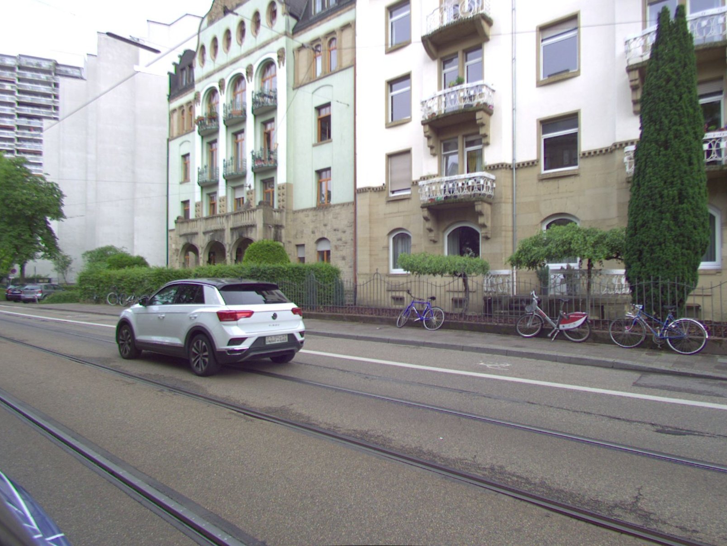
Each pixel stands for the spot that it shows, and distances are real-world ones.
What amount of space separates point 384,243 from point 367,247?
88 centimetres

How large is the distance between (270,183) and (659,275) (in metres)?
22.4

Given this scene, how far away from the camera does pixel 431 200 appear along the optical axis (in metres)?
19.0

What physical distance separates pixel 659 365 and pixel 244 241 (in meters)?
24.2

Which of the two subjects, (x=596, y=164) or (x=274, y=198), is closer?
(x=596, y=164)

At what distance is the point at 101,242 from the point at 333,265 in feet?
108

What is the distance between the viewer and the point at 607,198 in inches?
607

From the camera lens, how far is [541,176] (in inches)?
665

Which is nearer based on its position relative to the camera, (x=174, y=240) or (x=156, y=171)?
(x=174, y=240)

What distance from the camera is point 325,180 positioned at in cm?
2473

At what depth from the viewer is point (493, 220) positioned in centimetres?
1773

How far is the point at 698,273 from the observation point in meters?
9.56

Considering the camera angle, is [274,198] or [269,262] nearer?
[269,262]

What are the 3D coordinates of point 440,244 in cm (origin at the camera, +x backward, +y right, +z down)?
(-1937, 330, -118)

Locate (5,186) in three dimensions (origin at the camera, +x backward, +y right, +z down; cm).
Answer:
(-3920, -3024, -712)

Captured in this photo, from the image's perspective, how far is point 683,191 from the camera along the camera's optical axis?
9454 mm

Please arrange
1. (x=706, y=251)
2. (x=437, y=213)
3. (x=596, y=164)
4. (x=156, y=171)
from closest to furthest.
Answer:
1. (x=706, y=251)
2. (x=596, y=164)
3. (x=437, y=213)
4. (x=156, y=171)

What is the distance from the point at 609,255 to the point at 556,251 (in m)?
1.20

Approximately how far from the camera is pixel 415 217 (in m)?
20.6

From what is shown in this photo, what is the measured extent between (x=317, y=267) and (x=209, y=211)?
1474cm

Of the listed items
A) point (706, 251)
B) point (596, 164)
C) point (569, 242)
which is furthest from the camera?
point (596, 164)

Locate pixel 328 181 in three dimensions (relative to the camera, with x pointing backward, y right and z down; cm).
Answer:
(-2475, -192, -482)

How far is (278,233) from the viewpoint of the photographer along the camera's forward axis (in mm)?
25598
